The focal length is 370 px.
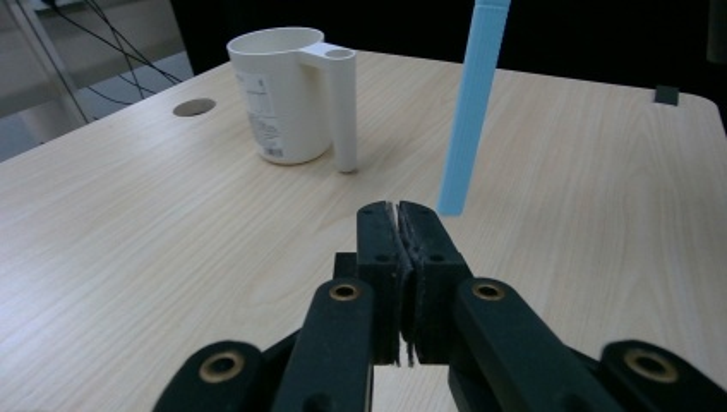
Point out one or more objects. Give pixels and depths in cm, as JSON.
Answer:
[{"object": "blue handle", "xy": [472, 112], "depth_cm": 14.7}]

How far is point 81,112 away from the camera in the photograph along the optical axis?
1415mm

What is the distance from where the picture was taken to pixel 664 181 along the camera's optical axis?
0.29 m

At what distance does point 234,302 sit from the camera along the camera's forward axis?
219 mm

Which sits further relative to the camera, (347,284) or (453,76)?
(453,76)

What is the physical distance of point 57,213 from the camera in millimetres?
294

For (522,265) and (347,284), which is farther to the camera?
(522,265)

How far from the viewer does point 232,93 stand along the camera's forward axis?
1.527 feet

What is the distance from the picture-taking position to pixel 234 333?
20.3 cm

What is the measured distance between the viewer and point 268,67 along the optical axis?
26.9cm

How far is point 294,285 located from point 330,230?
0.170 feet

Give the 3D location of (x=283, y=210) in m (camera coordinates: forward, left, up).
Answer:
(0.283, 0.061, -0.003)

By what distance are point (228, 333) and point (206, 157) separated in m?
0.20

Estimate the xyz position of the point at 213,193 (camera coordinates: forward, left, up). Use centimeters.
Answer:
(30.4, 12.3, 1.1)

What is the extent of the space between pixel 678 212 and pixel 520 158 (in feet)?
0.38

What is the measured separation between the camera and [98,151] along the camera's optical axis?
36.6 cm

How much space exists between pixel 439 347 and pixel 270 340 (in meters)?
0.14

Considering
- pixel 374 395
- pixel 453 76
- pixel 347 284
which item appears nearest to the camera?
pixel 347 284
